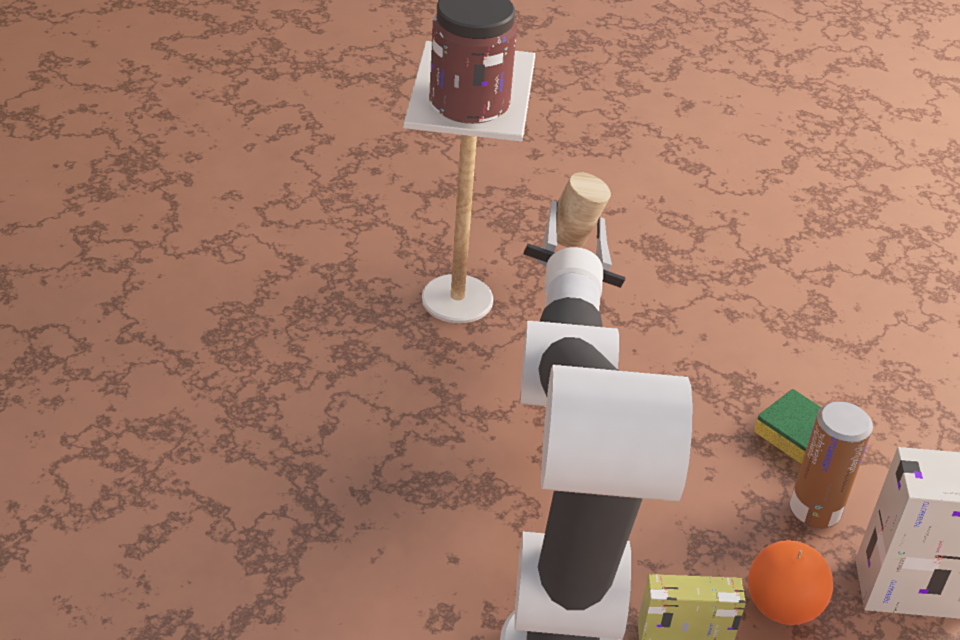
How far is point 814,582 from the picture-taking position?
1280 mm

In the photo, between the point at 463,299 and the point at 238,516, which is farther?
the point at 463,299

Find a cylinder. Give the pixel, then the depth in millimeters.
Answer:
(580, 208), 1571 millimeters

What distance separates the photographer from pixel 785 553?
51.04 inches

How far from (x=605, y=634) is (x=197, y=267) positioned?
2.387ft

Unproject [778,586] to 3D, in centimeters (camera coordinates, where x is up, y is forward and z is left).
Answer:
(-24.2, 128.1, -27.1)

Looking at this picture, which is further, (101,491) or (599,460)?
(101,491)

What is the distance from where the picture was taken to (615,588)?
3.790 feet

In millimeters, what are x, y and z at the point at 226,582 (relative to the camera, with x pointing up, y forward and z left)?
(-246, 1318, 237)

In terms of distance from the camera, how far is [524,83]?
145.9 cm

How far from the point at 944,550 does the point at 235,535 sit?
66.3cm

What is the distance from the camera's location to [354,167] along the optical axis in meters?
1.828

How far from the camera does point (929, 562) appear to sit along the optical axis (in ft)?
4.230

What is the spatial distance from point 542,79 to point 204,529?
3.033 ft

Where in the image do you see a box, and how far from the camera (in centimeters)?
(690, 608), 125.5 centimeters

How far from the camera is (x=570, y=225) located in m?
1.588

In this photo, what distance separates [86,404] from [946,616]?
889 millimetres

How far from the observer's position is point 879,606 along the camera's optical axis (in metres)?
1.335

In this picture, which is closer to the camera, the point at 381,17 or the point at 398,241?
the point at 398,241
